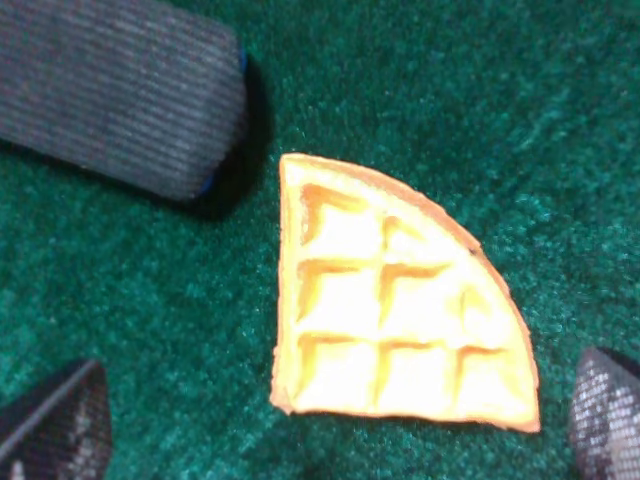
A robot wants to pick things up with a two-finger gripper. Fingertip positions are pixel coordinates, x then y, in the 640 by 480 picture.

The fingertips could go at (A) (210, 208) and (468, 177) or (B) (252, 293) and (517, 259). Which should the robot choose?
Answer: B

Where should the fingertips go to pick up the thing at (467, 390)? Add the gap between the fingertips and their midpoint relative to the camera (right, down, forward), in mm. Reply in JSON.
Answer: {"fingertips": [[261, 288], [519, 277]], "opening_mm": 87, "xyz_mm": [24, 14, 205]}

